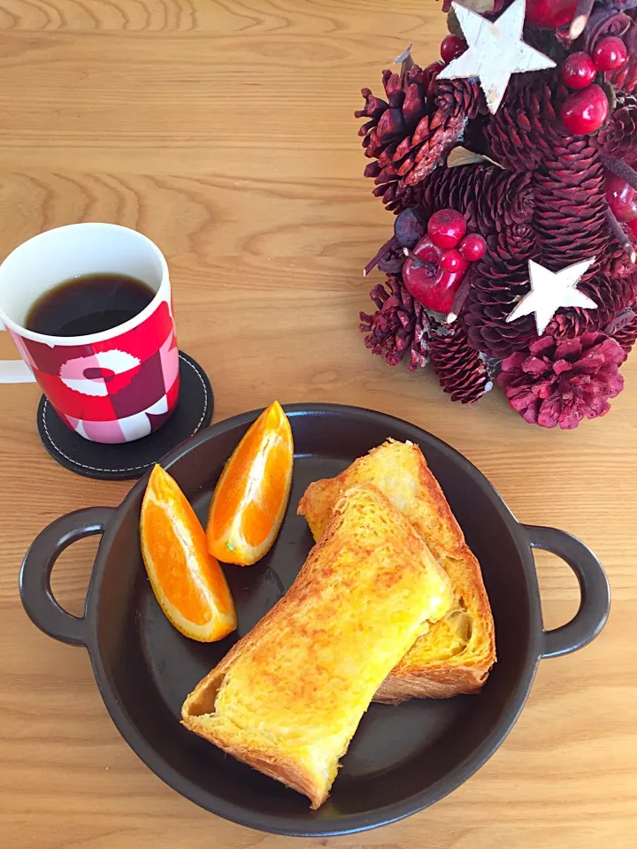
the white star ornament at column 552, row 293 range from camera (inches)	21.4
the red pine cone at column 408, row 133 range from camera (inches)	20.7
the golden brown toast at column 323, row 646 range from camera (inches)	19.4
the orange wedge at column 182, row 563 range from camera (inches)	20.7
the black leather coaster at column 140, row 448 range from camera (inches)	23.3
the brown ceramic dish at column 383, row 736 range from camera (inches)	19.8
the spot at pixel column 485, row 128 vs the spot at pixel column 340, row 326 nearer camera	spot at pixel column 485, row 128
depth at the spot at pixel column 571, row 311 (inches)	22.0
